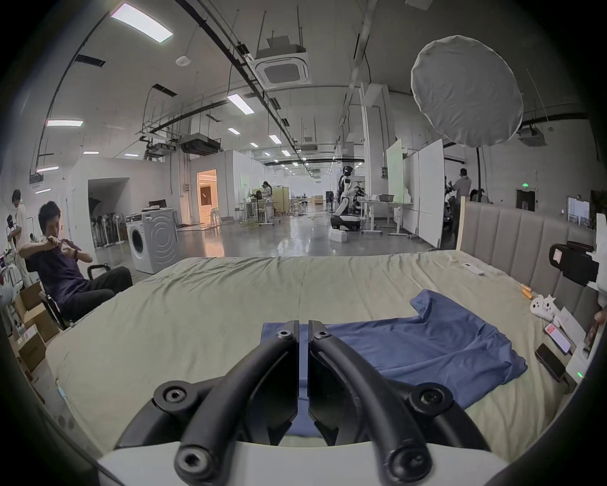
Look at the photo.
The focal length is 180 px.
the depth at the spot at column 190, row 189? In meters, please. The depth of the spot at column 190, row 189 is 6.56 m.
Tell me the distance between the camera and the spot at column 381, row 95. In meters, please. From where the picture was taken, the spot at column 381, row 95 is about 4.63 m away.
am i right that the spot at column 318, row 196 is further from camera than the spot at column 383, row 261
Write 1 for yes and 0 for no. 1
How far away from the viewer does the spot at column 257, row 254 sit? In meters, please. The distance between the lens and the spot at column 257, row 254 is 2.92 m.
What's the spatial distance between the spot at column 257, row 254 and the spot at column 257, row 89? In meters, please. Going straight from the spot at column 257, row 254 to the spot at column 257, row 89 covers 4.18 m.
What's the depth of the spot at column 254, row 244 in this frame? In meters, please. Seen from the camera, the spot at column 254, row 244 lies at a depth of 3.59 m.
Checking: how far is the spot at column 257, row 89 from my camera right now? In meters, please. The photo places the spot at column 257, row 89 at a depth of 3.38 m.
